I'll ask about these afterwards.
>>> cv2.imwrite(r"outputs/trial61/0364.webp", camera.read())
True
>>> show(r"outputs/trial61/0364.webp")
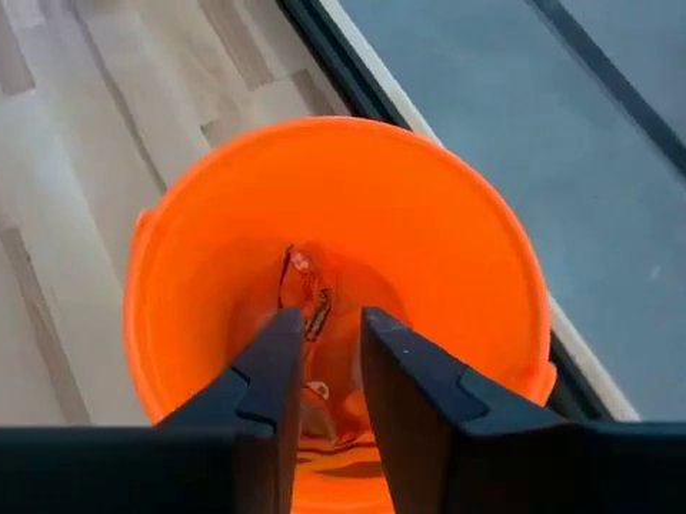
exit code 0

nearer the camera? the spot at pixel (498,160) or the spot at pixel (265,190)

the spot at pixel (265,190)

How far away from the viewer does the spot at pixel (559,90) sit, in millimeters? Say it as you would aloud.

one thousand four hundred thirty-six millimetres

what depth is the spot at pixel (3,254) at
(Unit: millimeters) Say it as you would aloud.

two hundred sixty-five millimetres

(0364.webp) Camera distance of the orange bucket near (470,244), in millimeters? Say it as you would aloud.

one hundred ninety-four millimetres

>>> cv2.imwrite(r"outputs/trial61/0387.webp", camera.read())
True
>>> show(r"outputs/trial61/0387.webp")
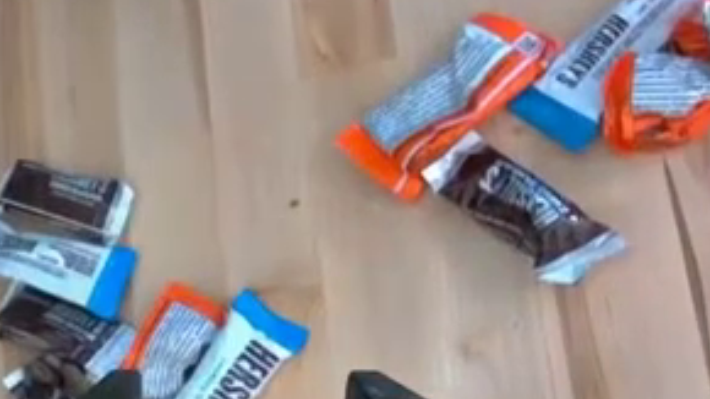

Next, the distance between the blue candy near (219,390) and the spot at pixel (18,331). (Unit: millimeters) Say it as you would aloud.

one hundred five millimetres

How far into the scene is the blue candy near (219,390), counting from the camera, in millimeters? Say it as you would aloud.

three hundred seventeen millimetres

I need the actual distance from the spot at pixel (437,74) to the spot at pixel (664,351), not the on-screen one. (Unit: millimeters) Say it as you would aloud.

one hundred thirty-three millimetres

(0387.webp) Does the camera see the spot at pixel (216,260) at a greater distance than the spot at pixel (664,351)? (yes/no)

yes

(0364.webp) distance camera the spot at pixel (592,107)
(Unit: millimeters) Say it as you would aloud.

one thousand four hundred thirty-one millimetres

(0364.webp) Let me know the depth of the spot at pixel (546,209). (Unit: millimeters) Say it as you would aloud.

one thousand three hundred one millimetres

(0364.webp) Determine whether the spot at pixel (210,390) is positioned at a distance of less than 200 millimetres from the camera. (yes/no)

yes

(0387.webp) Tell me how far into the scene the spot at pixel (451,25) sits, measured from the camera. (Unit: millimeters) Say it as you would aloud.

three hundred fifty-three millimetres

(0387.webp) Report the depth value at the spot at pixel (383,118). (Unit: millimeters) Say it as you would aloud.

three hundred thirty-three millimetres

